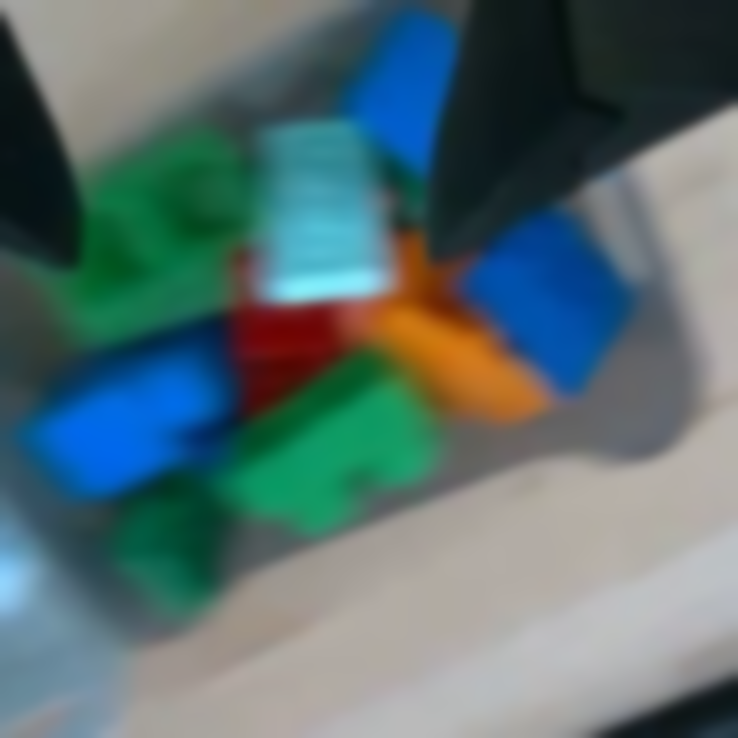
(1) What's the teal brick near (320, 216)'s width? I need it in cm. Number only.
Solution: 3.8
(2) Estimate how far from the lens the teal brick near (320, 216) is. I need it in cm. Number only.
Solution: 18.6
